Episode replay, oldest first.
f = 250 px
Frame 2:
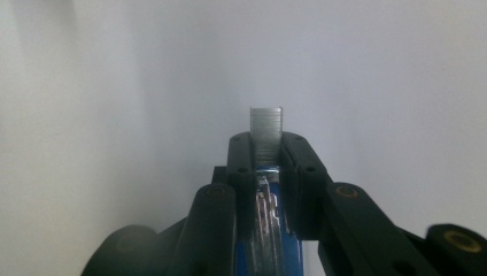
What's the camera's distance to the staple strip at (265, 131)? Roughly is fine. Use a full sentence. The staple strip at (265, 131) lies at roughly 4 in from the camera.
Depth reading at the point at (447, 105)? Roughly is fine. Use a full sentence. By my estimate, the point at (447, 105) is 7 in from the camera.
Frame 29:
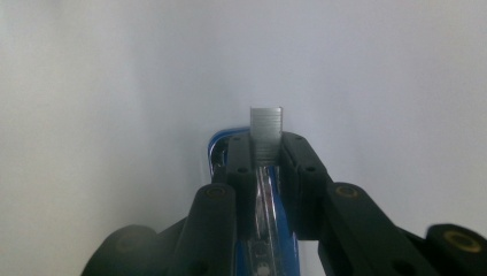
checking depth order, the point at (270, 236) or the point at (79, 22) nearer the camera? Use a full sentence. Between the point at (270, 236) and the point at (79, 22), the one more in the foreground is the point at (270, 236).
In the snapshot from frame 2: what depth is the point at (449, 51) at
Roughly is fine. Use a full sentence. From the lens, the point at (449, 51) is about 7 in away.
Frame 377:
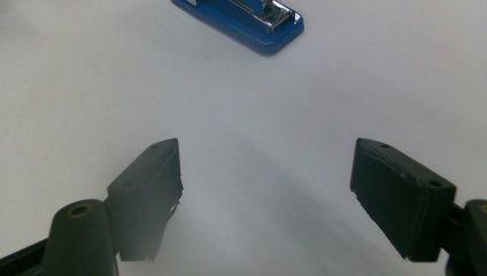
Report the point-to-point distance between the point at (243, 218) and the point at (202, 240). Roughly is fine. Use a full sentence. distance from the point at (243, 218) to the point at (202, 240) is roughly 1 in
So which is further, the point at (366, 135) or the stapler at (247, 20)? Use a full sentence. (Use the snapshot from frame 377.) Of the point at (366, 135) and the stapler at (247, 20), the one sitting further away is the stapler at (247, 20).
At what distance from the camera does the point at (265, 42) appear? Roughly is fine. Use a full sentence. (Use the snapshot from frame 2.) The camera sees the point at (265, 42) at a depth of 8 in.
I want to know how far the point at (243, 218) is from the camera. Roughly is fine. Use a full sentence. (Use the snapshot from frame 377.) The photo places the point at (243, 218) at a depth of 6 in.
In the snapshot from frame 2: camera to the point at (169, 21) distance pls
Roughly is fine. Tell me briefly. The depth at the point at (169, 21) is 8 in.
